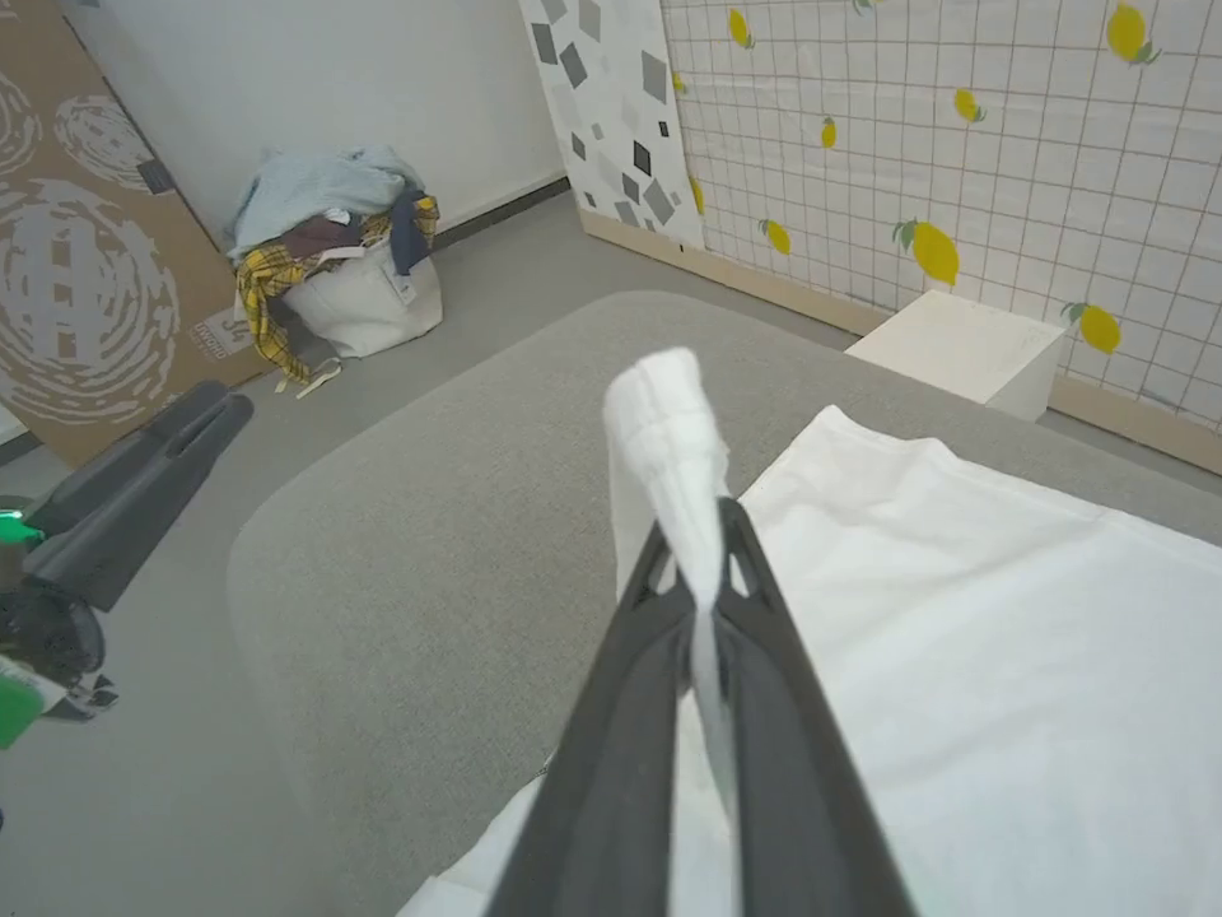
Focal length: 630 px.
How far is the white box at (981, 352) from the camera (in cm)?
89.1
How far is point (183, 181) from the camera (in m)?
1.50
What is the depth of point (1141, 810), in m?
0.26
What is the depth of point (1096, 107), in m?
0.70
